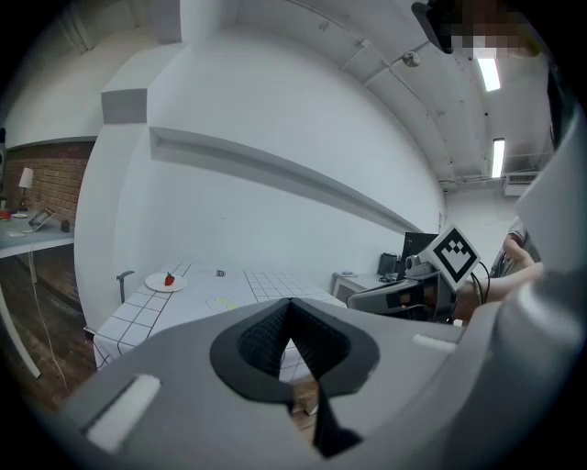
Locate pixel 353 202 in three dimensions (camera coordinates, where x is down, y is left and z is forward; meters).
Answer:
(-0.293, -0.585, 1.234)

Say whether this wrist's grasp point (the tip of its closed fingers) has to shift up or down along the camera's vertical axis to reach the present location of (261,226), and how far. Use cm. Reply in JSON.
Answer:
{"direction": "up", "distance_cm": 10.0}

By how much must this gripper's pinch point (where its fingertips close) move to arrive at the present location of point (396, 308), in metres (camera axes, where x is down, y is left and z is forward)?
(0.044, -0.127, 0.030)

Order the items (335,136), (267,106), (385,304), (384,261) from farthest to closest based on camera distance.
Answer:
(384,261) > (335,136) > (267,106) > (385,304)

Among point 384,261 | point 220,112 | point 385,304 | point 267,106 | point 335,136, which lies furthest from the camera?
point 384,261

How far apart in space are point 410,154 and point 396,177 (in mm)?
806

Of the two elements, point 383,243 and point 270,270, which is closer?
point 270,270

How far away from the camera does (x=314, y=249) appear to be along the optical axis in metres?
1.096

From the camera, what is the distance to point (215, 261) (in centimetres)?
81.1

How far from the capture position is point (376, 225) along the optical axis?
1.405 meters

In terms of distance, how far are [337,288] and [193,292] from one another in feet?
3.684

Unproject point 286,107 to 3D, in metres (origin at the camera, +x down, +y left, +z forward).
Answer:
(-0.866, 0.037, 0.761)

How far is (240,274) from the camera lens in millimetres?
724

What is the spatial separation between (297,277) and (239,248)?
425 millimetres

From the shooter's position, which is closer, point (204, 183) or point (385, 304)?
point (385, 304)

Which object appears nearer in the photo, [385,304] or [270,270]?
[385,304]

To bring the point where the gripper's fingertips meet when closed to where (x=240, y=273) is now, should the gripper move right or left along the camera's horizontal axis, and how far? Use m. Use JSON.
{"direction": "left", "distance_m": 0.297}

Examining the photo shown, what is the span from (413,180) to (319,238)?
5.940 ft

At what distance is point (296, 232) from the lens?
1.022 metres

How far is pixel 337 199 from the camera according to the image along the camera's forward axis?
3.785 ft

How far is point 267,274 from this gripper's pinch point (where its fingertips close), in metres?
0.748

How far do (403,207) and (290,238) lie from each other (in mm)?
1489

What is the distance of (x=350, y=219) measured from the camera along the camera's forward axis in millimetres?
1232

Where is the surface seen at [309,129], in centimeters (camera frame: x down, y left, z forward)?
(-73.2, -12.4, 84.2)

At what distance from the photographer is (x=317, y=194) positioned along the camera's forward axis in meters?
1.069

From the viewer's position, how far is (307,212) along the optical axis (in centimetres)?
104.5

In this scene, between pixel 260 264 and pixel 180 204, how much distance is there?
65.3 cm
